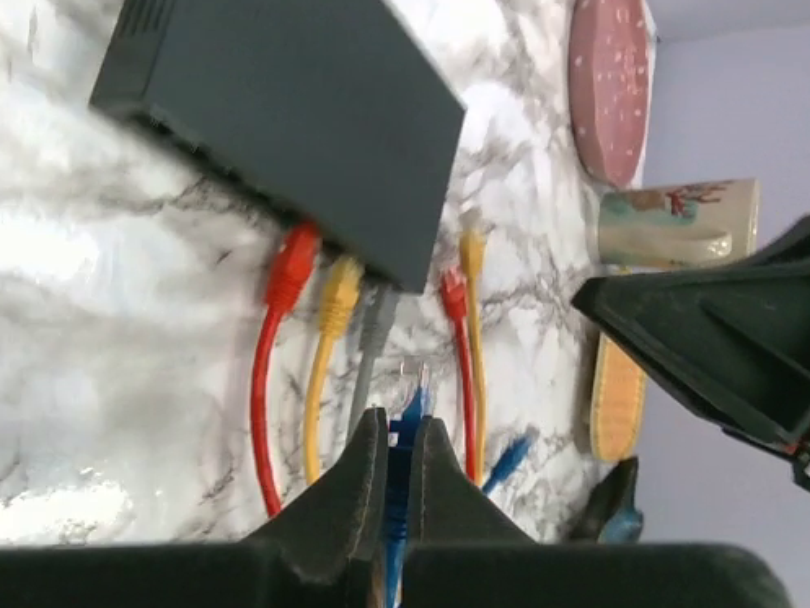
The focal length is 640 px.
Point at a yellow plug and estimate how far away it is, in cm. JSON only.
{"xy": [341, 294], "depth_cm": 26.3}
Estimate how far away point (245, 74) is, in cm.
19.7
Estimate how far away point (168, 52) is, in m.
0.174
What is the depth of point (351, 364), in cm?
30.0
